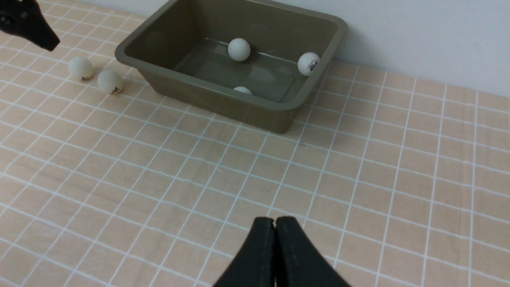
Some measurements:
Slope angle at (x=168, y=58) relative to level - 81 degrees
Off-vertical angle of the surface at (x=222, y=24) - 2 degrees
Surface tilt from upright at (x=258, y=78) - 89 degrees
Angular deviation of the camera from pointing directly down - 40 degrees
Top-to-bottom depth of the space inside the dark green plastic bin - 4 in
